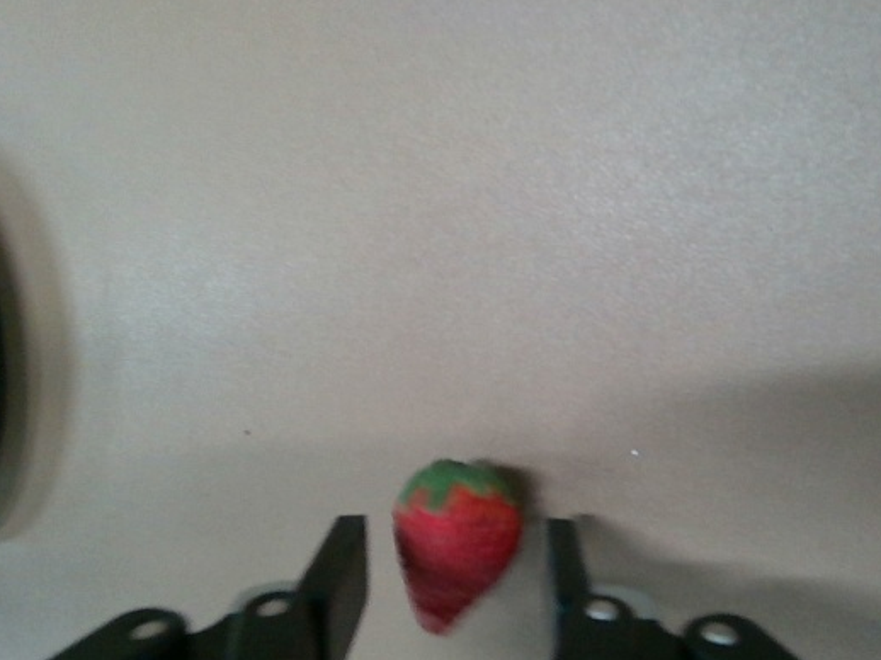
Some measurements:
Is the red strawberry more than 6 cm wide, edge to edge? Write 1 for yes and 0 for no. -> 0
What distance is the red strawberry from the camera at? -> ~14.8 cm
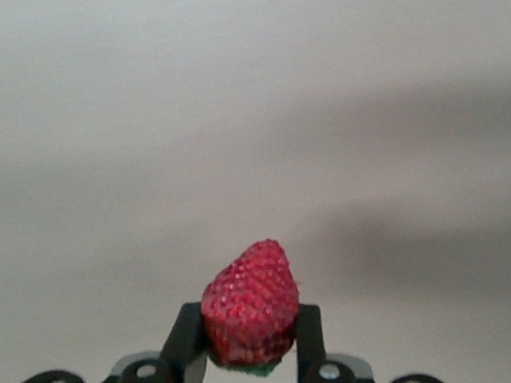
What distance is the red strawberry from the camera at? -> ~14.1 cm
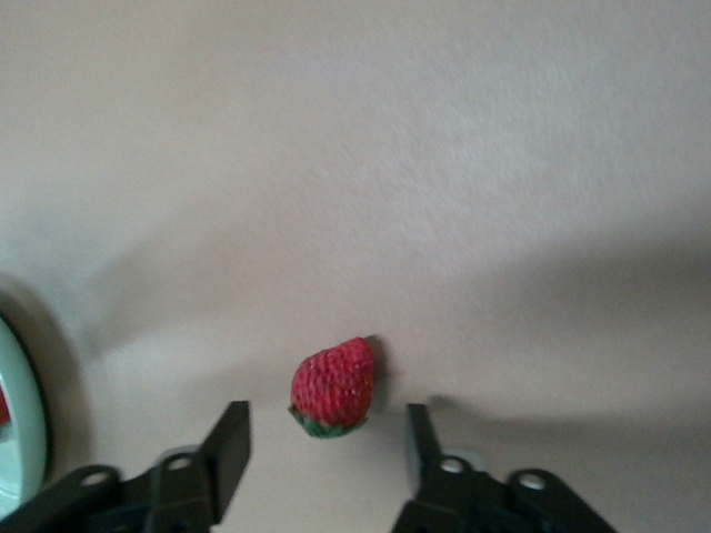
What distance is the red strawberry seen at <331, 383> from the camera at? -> ~15.7 cm
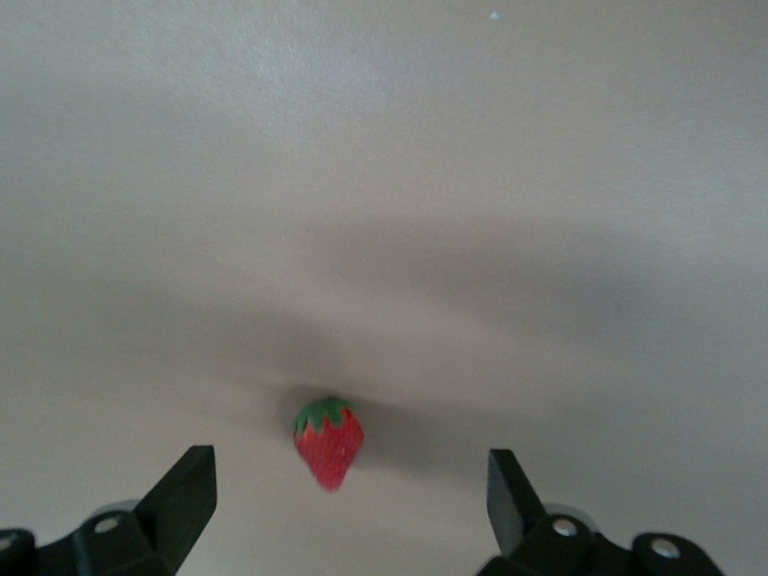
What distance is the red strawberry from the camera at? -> ~20.1 cm
